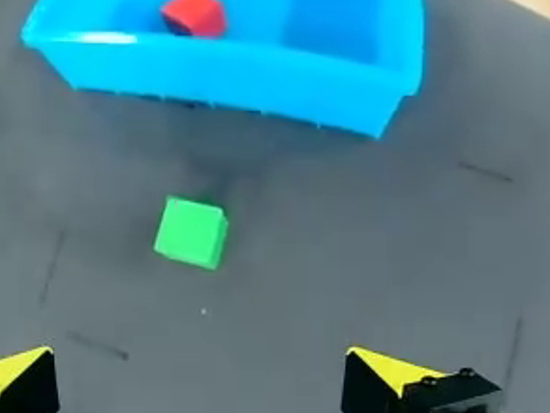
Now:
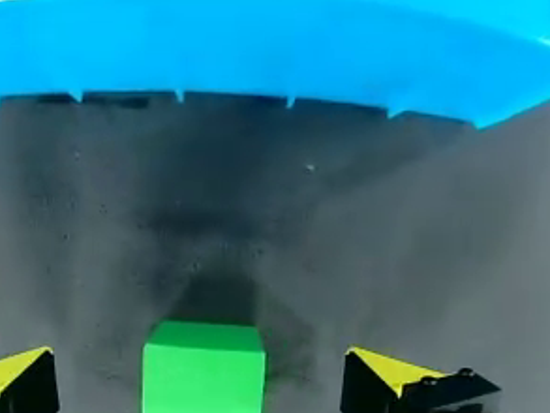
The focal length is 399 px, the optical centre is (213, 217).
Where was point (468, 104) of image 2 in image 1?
[356, 121]
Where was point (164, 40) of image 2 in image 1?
[203, 75]
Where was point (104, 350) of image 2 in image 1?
[146, 222]
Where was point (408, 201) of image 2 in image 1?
[321, 172]
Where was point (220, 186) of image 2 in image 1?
[223, 151]
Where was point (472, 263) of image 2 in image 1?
[359, 213]
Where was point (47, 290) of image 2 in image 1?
[125, 188]
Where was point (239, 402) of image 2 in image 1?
[205, 231]
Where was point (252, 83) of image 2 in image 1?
[245, 103]
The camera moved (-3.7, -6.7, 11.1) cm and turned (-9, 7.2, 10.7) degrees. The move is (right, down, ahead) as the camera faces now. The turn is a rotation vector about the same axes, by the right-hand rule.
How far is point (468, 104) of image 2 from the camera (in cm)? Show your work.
Match in image 1: (356, 121)
Lens distortion: too large to triangulate
Depth ≈ 10.1 cm
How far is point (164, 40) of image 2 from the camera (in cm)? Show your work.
Match in image 1: (203, 75)
Lens distortion: too large to triangulate
Depth ≈ 8.1 cm
